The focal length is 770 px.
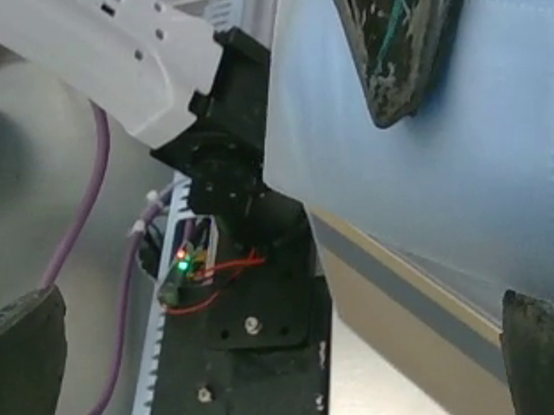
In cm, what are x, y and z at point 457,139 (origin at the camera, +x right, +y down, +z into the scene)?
(3.1, -1.2, 13.3)

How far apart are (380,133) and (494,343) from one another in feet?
0.17

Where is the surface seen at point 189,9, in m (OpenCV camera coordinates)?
(-0.080, -0.182, 0.709)

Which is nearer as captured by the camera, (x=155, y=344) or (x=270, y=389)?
(x=270, y=389)

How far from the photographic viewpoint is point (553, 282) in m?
0.12

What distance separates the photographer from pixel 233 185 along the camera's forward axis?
446 mm

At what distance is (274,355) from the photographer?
1.592 feet

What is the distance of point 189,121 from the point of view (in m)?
0.41

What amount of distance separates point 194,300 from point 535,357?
0.41m

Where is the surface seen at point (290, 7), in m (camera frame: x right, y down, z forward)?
(0.003, -0.047, 0.181)

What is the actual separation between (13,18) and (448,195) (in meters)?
0.30

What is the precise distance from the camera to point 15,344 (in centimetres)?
12.2

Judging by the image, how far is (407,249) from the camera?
0.16m

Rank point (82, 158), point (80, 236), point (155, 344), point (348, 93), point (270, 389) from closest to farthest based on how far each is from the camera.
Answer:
point (348, 93)
point (270, 389)
point (155, 344)
point (80, 236)
point (82, 158)

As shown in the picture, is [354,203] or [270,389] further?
[270,389]

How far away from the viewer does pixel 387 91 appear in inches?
5.51

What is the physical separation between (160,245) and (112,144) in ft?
0.41

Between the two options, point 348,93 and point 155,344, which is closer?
point 348,93

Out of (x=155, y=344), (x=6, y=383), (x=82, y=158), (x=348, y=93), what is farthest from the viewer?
(x=82, y=158)

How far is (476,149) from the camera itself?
0.419 feet

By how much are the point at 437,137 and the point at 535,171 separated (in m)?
0.02

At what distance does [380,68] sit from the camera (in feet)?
0.47

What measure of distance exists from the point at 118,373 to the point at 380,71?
1.370ft
